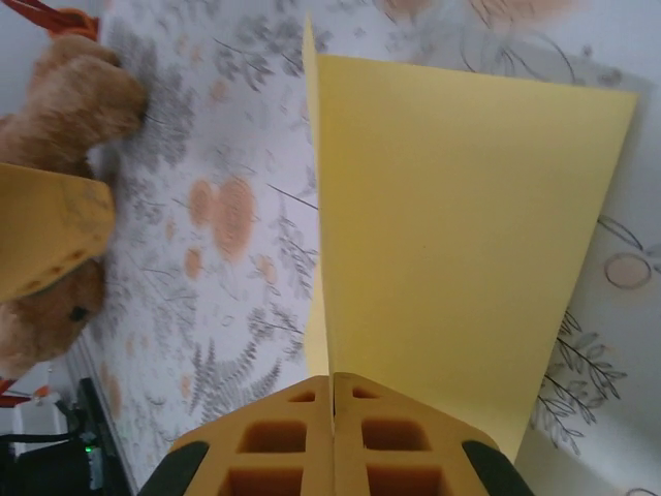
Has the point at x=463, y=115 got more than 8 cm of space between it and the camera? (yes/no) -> yes
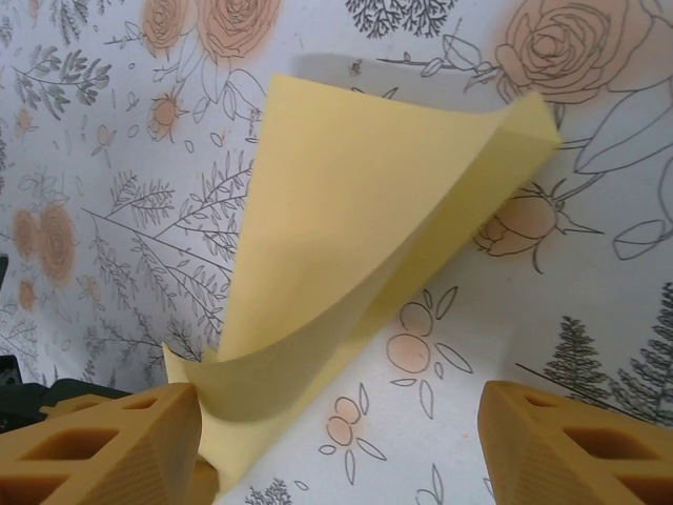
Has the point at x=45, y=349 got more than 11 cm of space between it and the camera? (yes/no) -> yes
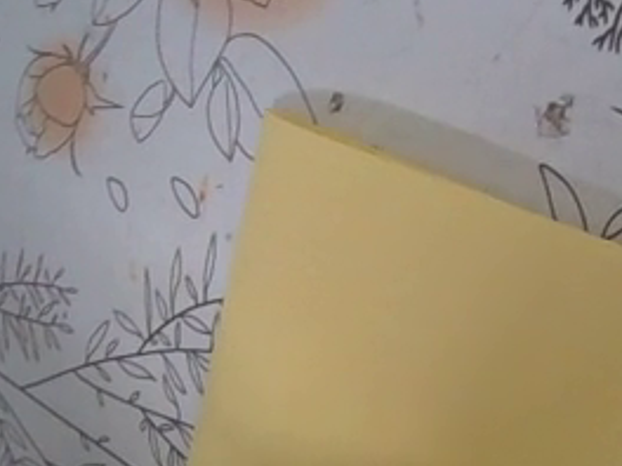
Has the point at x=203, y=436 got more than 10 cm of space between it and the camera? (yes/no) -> yes
